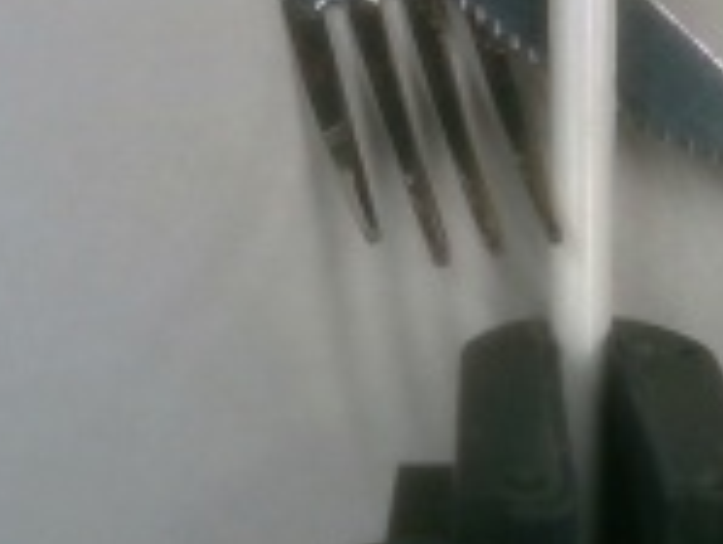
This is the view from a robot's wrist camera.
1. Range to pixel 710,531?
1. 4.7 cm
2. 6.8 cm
2. 6.8 cm
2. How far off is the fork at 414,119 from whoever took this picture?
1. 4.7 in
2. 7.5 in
1. 4.7 in
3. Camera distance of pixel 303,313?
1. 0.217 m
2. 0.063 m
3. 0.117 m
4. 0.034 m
3. 0.117 m
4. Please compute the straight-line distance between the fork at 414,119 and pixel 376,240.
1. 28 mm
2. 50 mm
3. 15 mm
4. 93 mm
3. 15 mm
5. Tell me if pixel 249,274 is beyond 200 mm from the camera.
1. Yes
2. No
2. No
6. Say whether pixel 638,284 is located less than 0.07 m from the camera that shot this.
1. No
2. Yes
1. No
